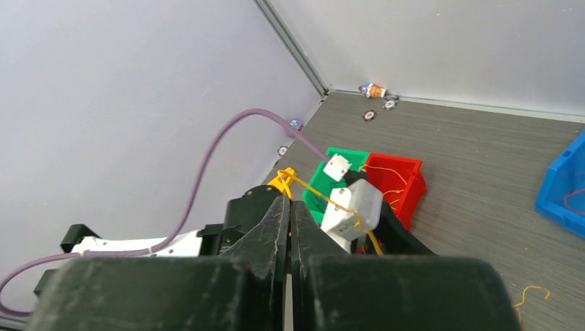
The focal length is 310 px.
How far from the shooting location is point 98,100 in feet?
2.37

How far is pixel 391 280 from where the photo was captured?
3.2cm

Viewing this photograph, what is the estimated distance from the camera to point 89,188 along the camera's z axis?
2.486 ft

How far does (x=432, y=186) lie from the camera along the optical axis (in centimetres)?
65.6

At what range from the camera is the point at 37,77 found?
64.4 cm

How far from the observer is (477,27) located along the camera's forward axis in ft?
1.85

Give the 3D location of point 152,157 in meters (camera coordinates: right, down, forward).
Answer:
(-0.370, -0.022, 0.829)

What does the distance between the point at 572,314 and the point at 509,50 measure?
43.9 centimetres

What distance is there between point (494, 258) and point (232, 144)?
72.7 centimetres

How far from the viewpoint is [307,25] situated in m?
0.88

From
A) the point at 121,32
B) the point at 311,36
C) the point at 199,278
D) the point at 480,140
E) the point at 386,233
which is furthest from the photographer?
the point at 311,36

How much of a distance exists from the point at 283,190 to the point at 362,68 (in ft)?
1.35

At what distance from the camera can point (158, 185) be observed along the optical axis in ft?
2.82

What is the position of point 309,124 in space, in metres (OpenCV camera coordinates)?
(0.056, -0.133, 1.024)

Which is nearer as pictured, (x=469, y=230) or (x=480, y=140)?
(x=469, y=230)

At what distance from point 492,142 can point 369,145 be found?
0.28 meters

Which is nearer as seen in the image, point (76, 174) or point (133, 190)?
point (76, 174)
